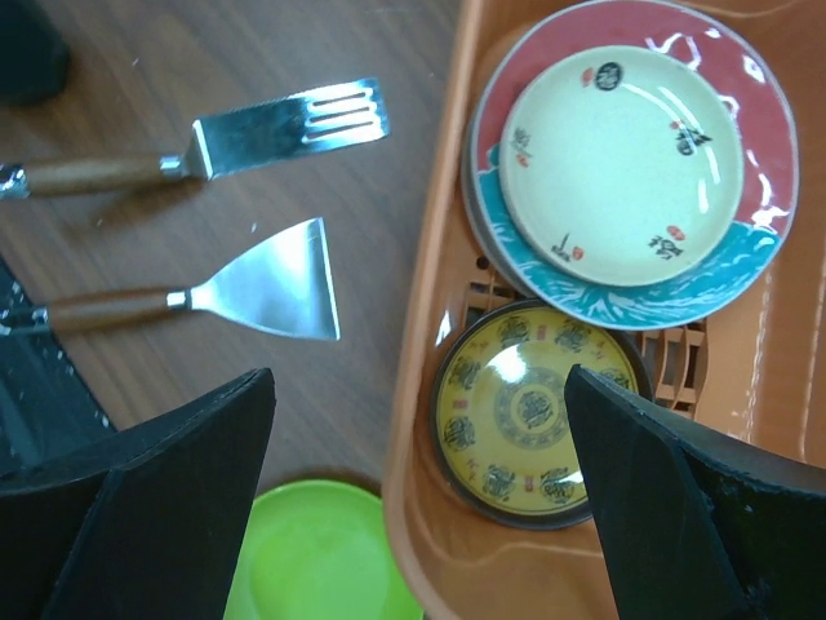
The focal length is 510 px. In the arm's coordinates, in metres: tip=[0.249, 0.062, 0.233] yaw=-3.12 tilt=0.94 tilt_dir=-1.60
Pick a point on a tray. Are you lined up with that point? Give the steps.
Tray: pixel (741, 371)
Spot straight below the gripper: (411, 371)
Error right in the picture ~ 0.242 m
Error up in the picture ~ -0.006 m
Picture right, in the arm's axes = (cos(yaw), sin(yaw)) = (cos(-3.12), sin(-3.12)) = (-1.000, -0.022)
Picture up, in the arm's axes = (-sin(yaw), cos(yaw)) = (0.022, -1.000)
Move = error right * picture right + error up * picture up = 0.242 * (-1.000, -0.022) + (-0.006) * (0.022, -1.000) = (-0.242, 0.001) m
Goal = tip + move = (0.249, 0.062) + (-0.242, 0.001) = (0.007, 0.063) m
Distance to move = sqrt((-0.242)**2 + 0.001**2) = 0.242 m
Lined up (within 0.02 m)? 0.242 >= 0.02, so no
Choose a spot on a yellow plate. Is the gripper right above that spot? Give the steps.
Yellow plate: pixel (506, 452)
Spot straight below the gripper: (411, 371)
Error right in the picture ~ 0.069 m
Error up in the picture ~ -0.059 m
Picture right, in the arm's axes = (cos(yaw), sin(yaw)) = (cos(-3.12), sin(-3.12)) = (-1.000, -0.022)
Picture up, in the arm's axes = (-sin(yaw), cos(yaw)) = (0.022, -1.000)
Move = error right * picture right + error up * picture up = 0.069 * (-1.000, -0.022) + (-0.059) * (0.022, -1.000) = (-0.070, 0.057) m
Goal = tip + move = (0.249, 0.062) + (-0.070, 0.057) = (0.179, 0.119) m
Distance to move = sqrt((-0.070)**2 + 0.057**2) = 0.090 m
Lined up (within 0.02 m)? 0.090 >= 0.02, so no
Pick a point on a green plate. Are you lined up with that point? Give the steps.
Green plate: pixel (314, 561)
Spot straight below the gripper: (411, 371)
Error right in the picture ~ -0.064 m
Error up in the picture ~ -0.142 m
Picture right, in the arm's axes = (cos(yaw), sin(yaw)) = (cos(-3.12), sin(-3.12)) = (-1.000, -0.022)
Picture up, in the arm's axes = (-sin(yaw), cos(yaw)) = (0.022, -1.000)
Move = error right * picture right + error up * picture up = -0.064 * (-1.000, -0.022) + (-0.142) * (0.022, -1.000) = (0.061, 0.143) m
Goal = tip + move = (0.249, 0.062) + (0.061, 0.143) = (0.310, 0.205) m
Distance to move = sqrt(0.061**2 + 0.143**2) = 0.155 m
Lined up (within 0.02 m)? 0.155 >= 0.02, so no
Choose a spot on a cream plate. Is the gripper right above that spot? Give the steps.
Cream plate: pixel (621, 167)
Spot straight below the gripper: (411, 371)
Error right in the picture ~ 0.139 m
Error up in the picture ~ 0.127 m
Picture right, in the arm's axes = (cos(yaw), sin(yaw)) = (cos(-3.12), sin(-3.12)) = (-1.000, -0.022)
Picture up, in the arm's axes = (-sin(yaw), cos(yaw)) = (0.022, -1.000)
Move = error right * picture right + error up * picture up = 0.139 * (-1.000, -0.022) + 0.127 * (0.022, -1.000) = (-0.136, -0.130) m
Goal = tip + move = (0.249, 0.062) + (-0.136, -0.130) = (0.113, -0.068) m
Distance to move = sqrt((-0.136)**2 + (-0.130)**2) = 0.188 m
Lined up (within 0.02 m)? 0.188 >= 0.02, so no
